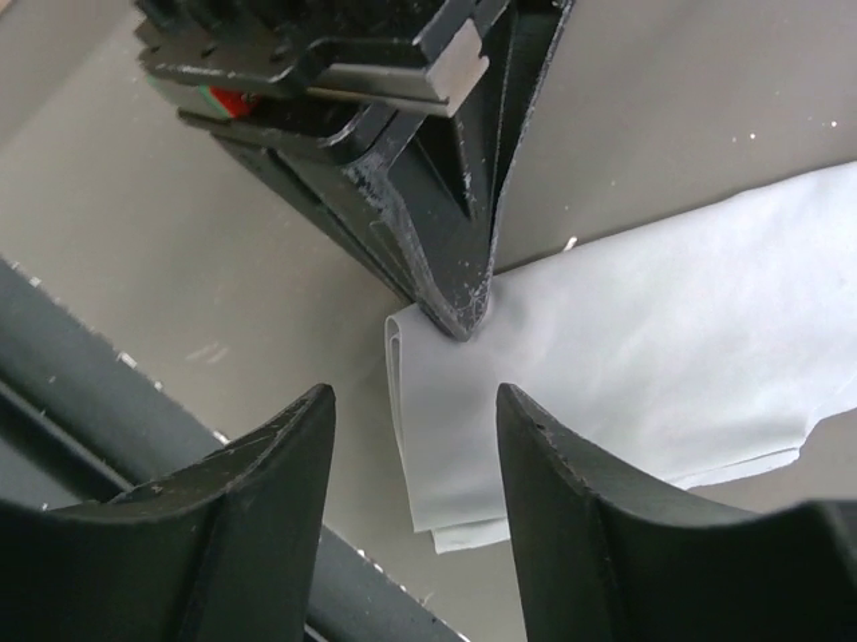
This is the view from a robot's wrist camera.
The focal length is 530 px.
### How far is the cloth @ x=688, y=340 beyond where the jaws currently end, along the gripper axis?
approx. 25 mm

### What's the horizontal offset of the cloth @ x=688, y=340 from the tool tip in this view?
right: 89 mm

